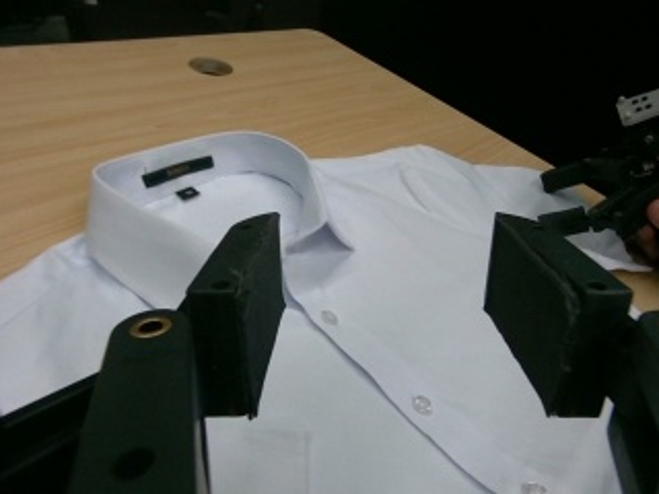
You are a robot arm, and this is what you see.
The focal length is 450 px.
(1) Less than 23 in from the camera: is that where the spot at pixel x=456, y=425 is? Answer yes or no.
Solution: yes
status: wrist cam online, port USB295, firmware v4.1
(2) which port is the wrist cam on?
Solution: USB295
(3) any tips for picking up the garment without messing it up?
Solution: Pinch the fabric gently and lift slowly so it doesn't crease or strain the buttons.
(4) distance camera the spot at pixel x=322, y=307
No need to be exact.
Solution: The spot at pixel x=322, y=307 appears at a camera distance of 11 in.
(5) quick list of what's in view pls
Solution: white button-up shirt, wooden table, black gripper jaws, part of another dark gripper or device
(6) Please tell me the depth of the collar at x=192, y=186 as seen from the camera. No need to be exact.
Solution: The z-distance from the camera to the collar at x=192, y=186 is 13 in.
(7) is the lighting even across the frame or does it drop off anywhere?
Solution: The table area is reasonably lit, but the background at the top right falls off to near black.
